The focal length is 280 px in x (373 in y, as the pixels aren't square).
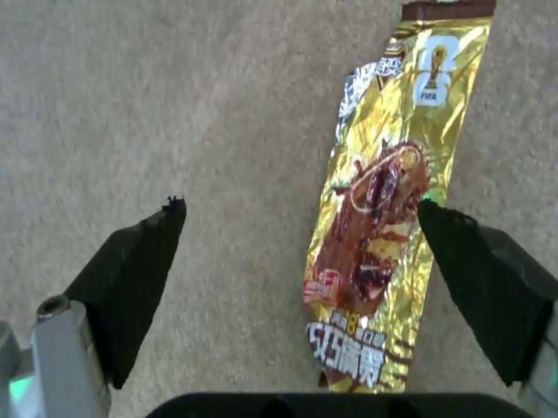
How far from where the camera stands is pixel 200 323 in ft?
0.633

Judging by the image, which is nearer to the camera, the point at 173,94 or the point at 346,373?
the point at 346,373

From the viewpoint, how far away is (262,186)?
19.1 centimetres

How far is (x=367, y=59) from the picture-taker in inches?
7.20

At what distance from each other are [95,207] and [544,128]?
30.1cm

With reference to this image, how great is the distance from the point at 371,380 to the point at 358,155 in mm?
94

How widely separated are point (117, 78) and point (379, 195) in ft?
0.680

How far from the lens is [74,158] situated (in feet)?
0.735

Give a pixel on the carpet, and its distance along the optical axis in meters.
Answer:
(174,86), 0.211 meters

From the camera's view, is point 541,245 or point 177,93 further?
point 177,93

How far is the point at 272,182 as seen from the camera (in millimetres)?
190

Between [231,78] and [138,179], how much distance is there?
0.090 m

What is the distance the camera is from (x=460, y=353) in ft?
0.525

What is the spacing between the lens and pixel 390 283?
0.153 meters

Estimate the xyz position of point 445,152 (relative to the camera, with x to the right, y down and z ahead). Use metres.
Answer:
(0.089, -0.023, 0.150)

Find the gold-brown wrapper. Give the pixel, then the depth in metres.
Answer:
[383,204], 0.159 metres

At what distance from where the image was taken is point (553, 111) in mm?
160

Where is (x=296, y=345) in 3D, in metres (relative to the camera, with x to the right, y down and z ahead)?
(0.011, 0.065, 0.178)

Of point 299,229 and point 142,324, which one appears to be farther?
point 299,229
